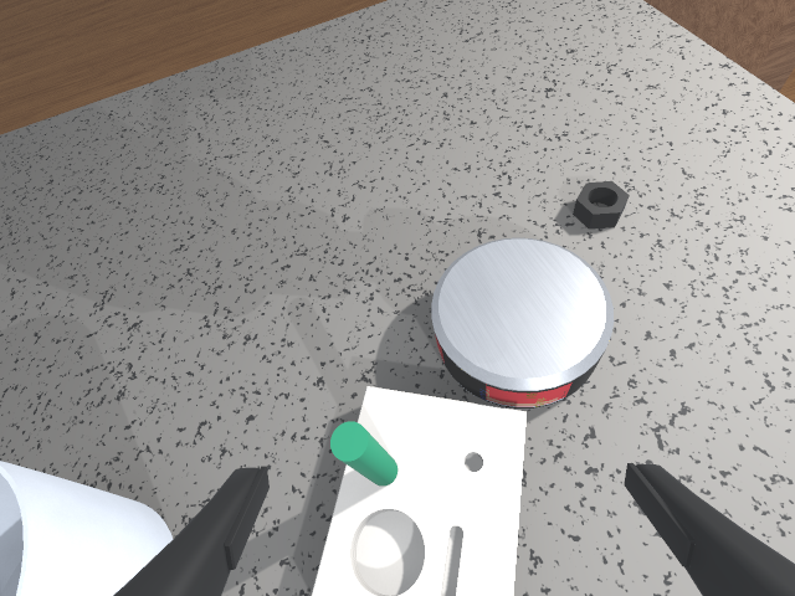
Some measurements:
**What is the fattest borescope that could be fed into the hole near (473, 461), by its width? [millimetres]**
8

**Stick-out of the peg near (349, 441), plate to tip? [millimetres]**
55

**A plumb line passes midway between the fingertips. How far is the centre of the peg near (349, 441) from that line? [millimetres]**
37

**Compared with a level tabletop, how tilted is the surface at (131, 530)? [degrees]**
85

